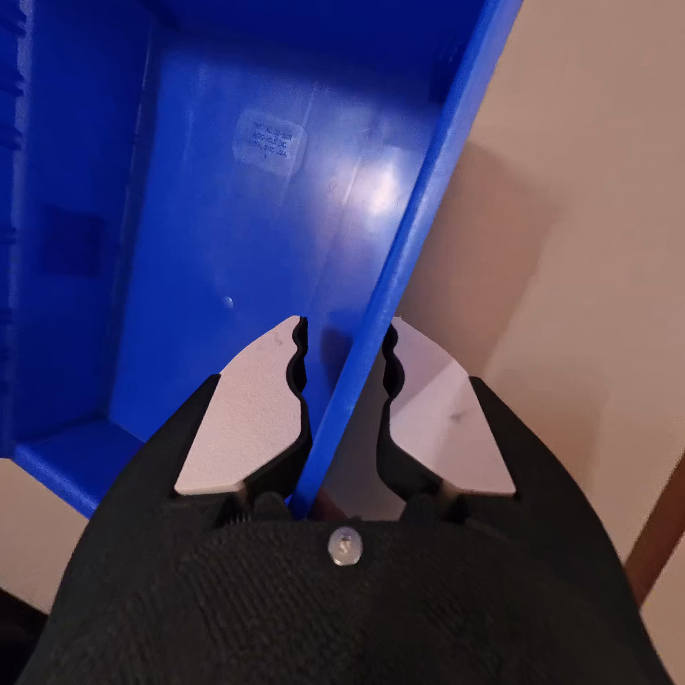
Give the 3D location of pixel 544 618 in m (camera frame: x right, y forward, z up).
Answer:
(0.029, 0.042, -0.039)

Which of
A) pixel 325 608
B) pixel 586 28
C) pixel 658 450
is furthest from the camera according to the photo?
pixel 658 450

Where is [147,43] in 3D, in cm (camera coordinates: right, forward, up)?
(-10.7, 16.1, 16.4)

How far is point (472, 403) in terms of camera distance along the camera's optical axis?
83mm

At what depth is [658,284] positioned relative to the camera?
14.1cm

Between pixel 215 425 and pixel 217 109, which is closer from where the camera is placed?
pixel 215 425

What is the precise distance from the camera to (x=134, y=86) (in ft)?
0.55

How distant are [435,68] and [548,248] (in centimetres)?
9.8

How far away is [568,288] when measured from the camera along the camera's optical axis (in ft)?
0.49

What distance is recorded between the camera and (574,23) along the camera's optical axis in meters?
0.13

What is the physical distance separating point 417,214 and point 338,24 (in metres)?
0.12

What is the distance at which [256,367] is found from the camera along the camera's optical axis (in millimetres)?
96

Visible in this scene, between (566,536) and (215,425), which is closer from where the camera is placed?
(566,536)

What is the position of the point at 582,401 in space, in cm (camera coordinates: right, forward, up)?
(12.9, 15.7, -3.1)

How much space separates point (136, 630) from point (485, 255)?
17.8cm

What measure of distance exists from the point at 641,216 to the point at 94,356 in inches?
13.03

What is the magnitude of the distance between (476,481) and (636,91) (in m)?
0.19

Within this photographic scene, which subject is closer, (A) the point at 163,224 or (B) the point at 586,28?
(B) the point at 586,28

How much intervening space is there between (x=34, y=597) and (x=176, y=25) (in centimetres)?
50.6

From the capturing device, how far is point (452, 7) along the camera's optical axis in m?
0.10

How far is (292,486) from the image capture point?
0.249 feet

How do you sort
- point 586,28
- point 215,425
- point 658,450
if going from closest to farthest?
1. point 215,425
2. point 586,28
3. point 658,450

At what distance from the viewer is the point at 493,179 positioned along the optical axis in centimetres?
15.0
